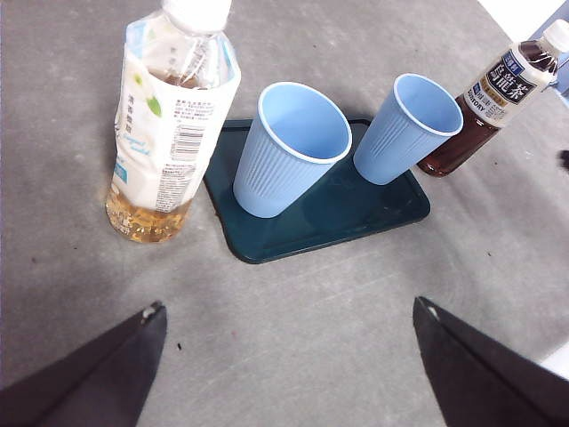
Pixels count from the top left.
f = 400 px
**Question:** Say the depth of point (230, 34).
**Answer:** 21 inches

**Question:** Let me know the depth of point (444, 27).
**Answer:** 32 inches

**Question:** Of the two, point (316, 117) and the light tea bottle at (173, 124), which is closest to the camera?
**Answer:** the light tea bottle at (173, 124)

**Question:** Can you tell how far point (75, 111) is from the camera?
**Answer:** 15 inches

